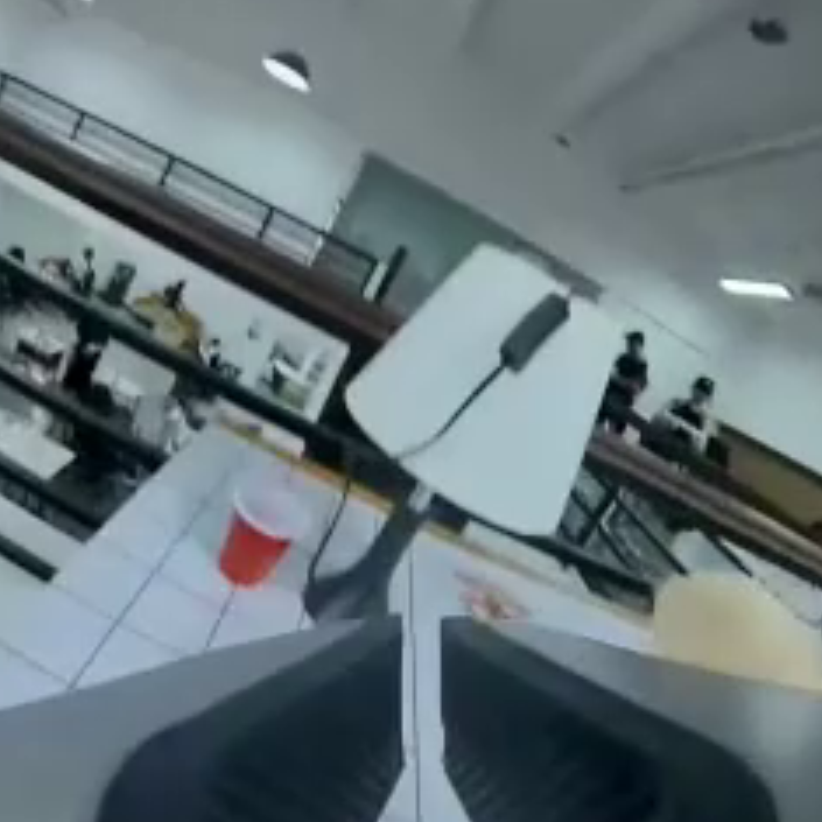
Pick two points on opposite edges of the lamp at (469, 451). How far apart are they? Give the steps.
Actual size ≈ 17.9 cm
Edge pixels: (351, 415), (572, 482)
Size in the image = sqrt((572 - 351)^2 + (482 - 415)^2) = 231 px
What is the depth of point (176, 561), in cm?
43.7
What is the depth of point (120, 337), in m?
0.812
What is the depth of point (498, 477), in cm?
37.1
